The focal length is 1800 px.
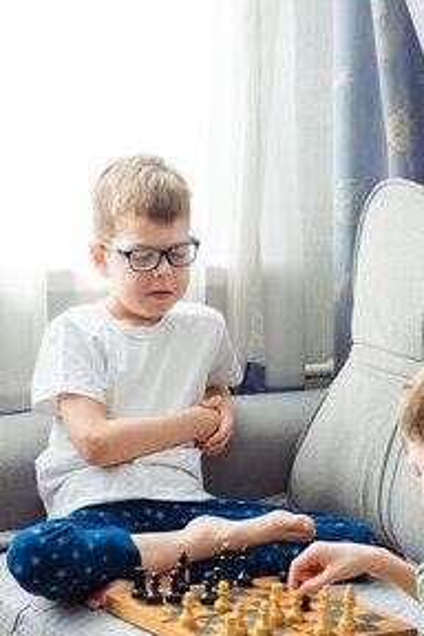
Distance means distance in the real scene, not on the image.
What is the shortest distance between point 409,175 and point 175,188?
62 cm

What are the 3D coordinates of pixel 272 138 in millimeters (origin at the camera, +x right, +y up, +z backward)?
(114, 339, -3373)

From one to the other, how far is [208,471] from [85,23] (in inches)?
32.1

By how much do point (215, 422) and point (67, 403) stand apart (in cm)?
27

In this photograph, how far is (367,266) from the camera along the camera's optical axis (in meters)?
3.10

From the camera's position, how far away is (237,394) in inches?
135

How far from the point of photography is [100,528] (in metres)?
2.62

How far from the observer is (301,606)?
8.06ft

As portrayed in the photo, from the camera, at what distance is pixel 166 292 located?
115 inches

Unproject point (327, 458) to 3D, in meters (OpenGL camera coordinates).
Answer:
(0.19, -0.23, -3.02)

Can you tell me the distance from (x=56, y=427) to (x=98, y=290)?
401 millimetres

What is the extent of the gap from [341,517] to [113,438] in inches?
15.7

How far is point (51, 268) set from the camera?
3.20 meters

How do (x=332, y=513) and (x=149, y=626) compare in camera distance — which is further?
(x=332, y=513)

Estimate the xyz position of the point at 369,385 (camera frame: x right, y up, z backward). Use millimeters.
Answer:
(265, -113, -3021)

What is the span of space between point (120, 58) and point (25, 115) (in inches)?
8.3

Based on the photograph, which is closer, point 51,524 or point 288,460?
point 51,524

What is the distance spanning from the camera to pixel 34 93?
3118 mm

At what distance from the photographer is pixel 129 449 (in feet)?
9.32

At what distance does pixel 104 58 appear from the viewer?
319 centimetres

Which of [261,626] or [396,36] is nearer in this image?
[261,626]
